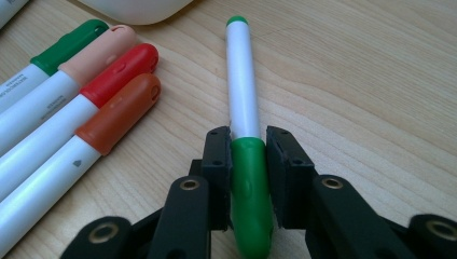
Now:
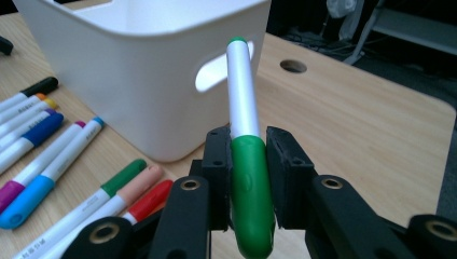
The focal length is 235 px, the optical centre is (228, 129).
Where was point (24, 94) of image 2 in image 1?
out of view
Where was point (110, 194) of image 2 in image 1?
[49, 72]
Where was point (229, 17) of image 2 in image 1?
out of view
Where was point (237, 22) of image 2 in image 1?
out of view
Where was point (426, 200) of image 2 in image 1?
out of view
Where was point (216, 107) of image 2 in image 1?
out of view
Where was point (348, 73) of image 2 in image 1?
out of view
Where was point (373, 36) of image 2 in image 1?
out of view
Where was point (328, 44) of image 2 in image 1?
out of view
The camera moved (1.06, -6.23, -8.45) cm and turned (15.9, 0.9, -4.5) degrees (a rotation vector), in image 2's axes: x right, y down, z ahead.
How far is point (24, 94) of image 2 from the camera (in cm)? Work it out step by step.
Same point in image 1: out of view, so can't triangulate
Depth by eye ≈ 30.0 cm
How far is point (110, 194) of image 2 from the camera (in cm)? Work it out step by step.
Same point in image 1: (49, 72)
Lens distortion: small
Corrected for the turn = (49, 72) rotated by (-15.9, -0.9, 4.5) degrees = (52, 124)
Shift in y = 124 - 194 = -70 px
Pixels from centre = 124 - 129 = -5 px
Depth = (focal length · move down - pixels from centre · move ahead) / shift = (235 · (-6.23) - (-5) · (-8.45)) / (-70) = (-1464.05 - 42.25) / (-70) = -1506.3 / (-70) = 21.5 cm
